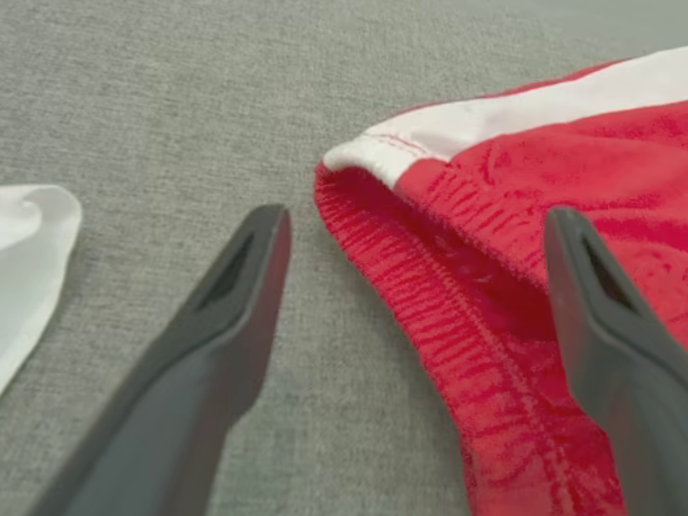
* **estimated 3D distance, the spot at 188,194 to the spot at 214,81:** 5.0 centimeters.
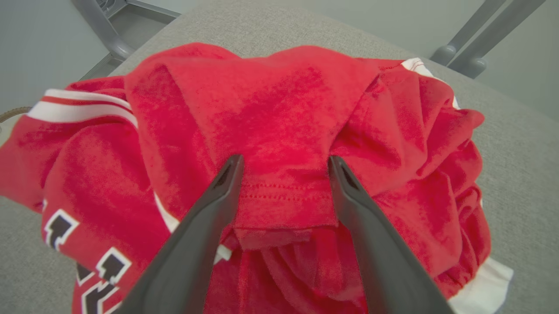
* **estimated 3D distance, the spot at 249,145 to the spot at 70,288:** 16.2 centimeters.
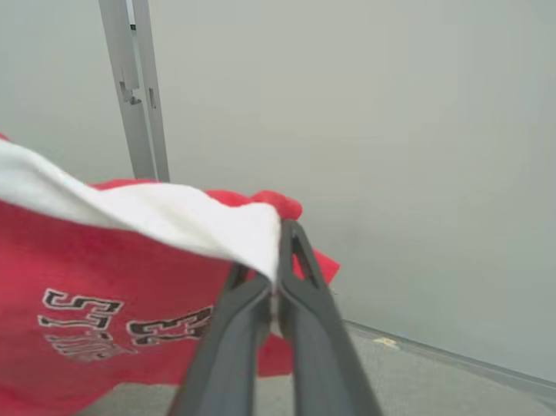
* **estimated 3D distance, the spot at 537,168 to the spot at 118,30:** 63.1 centimeters.
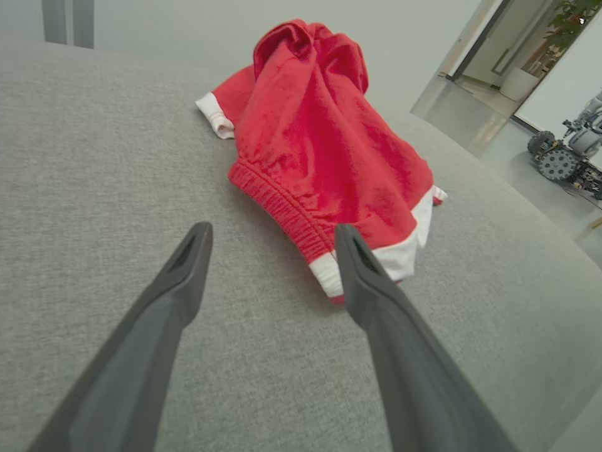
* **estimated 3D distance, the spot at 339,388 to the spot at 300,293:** 5.2 centimeters.
